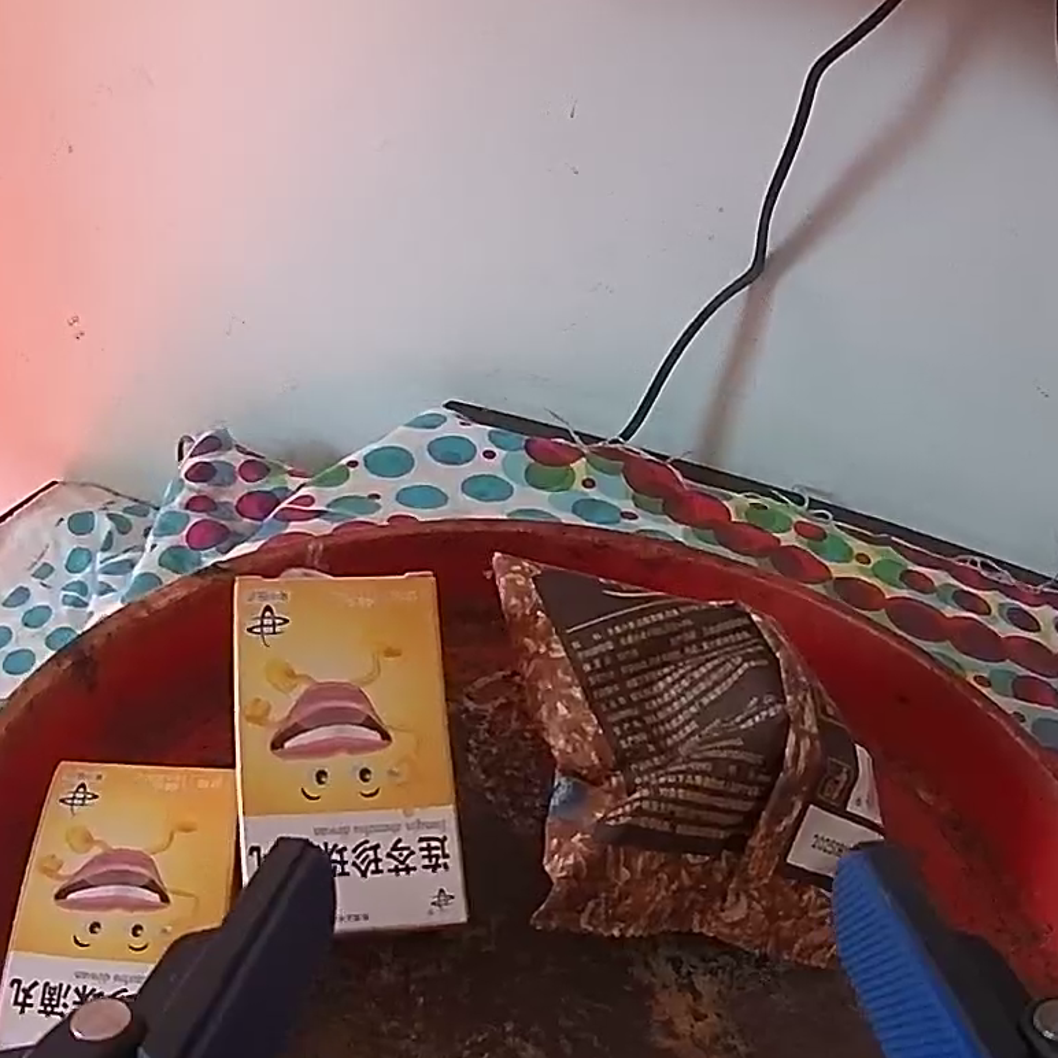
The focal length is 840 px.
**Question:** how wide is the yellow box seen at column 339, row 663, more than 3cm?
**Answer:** yes

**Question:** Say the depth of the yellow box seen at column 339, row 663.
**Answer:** 19.4cm

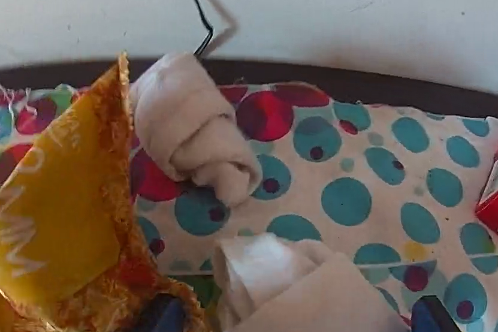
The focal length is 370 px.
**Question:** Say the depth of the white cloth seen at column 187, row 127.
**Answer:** 13.4cm

